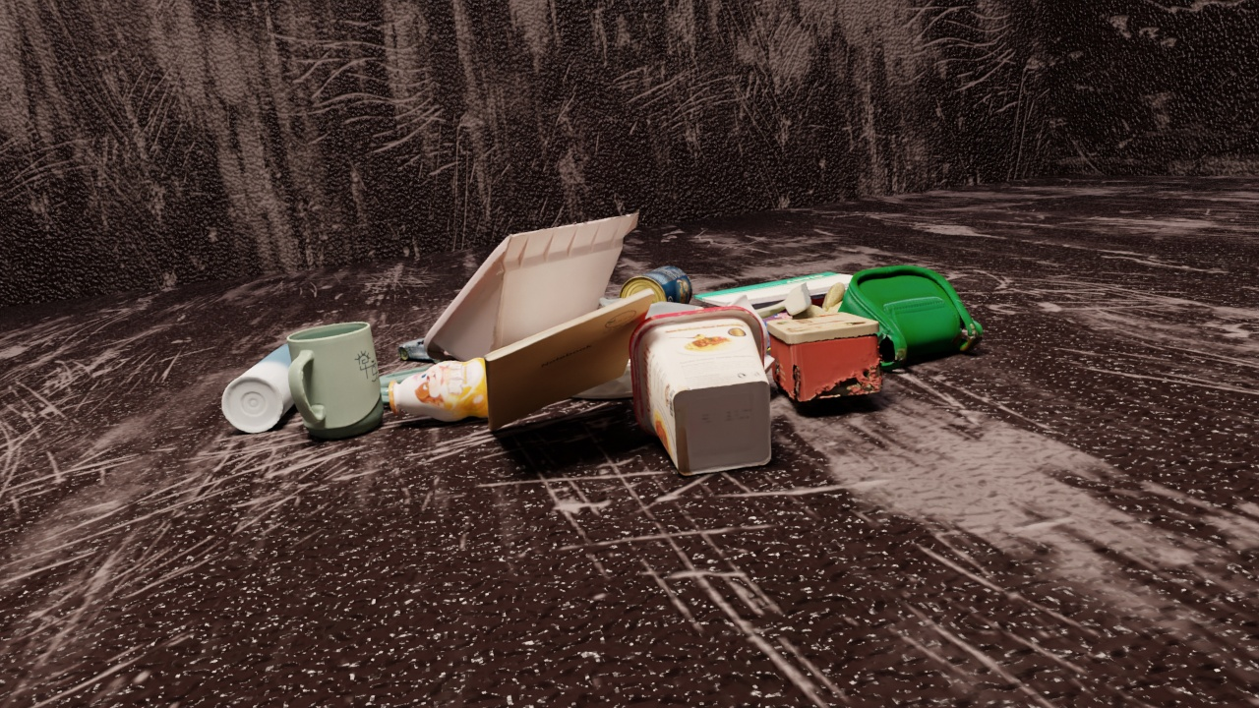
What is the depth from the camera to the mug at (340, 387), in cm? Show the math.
Edges: (336, 323), (336, 439)
True span parallel to the image plane ≈ 11.7 cm
Span in the image = 439 - 323 = 116 px
Focal length ≈ 900 px
Depth = focal length * true span / span in the image = 900 * 11.7 / 116 = 90.8 cm
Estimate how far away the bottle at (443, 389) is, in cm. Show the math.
Edges: (387, 396), (486, 388)
True span parallel to the image plane ≈ 10.2 cm
Span in the image = sqrt((486 - 387)^2 + (396 - 388)^2) = 99 px
Depth = focal length * true span / span in the image = 900 * 10.2 / 99 = 92.7 cm
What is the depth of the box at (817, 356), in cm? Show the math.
Edges: (771, 355), (880, 355)
True span parallel to the image plane ≈ 10.6 cm
Span in the image = 880 - 771 = 109 px
Depth = focal length * true span / span in the image = 900 * 10.6 / 109 = 87.5 cm
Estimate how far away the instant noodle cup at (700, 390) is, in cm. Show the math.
Edges: (700, 307), (700, 473)
True span parallel to the image plane ≈ 13.7 cm
Span in the image = 473 - 307 = 166 px
Depth = focal length * true span / span in the image = 900 * 13.7 / 166 = 74.3 cm
